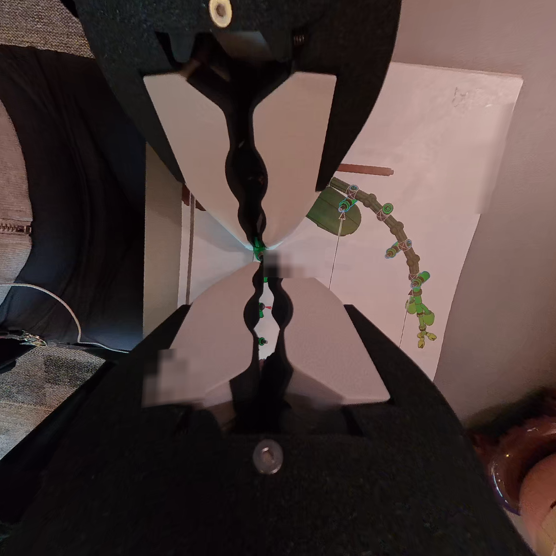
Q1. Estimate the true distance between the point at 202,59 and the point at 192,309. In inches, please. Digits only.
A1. 3.4

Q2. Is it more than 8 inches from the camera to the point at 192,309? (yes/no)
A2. No

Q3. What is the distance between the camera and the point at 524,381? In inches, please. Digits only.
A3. 6.8

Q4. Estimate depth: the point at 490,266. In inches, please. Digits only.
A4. 6.2

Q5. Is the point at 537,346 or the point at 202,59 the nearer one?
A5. point at 202,59

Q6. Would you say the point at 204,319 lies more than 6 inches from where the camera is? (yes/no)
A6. No

